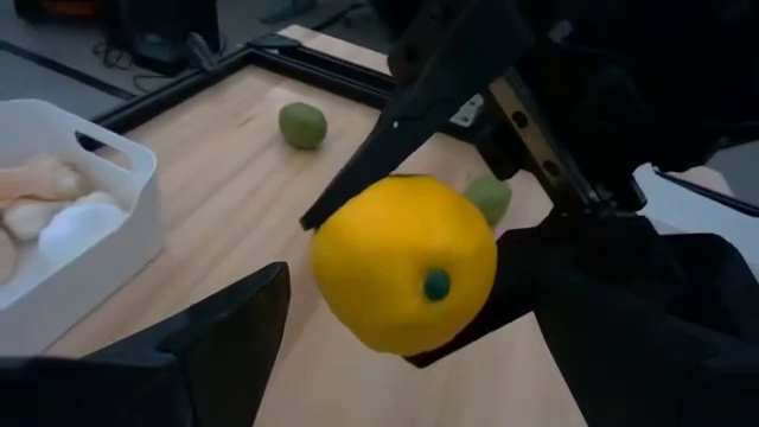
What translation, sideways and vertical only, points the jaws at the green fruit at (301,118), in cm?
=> Left 9.8 cm, up 1.5 cm.
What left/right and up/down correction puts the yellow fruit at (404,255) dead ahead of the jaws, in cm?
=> Left 0.5 cm, up 1.6 cm.
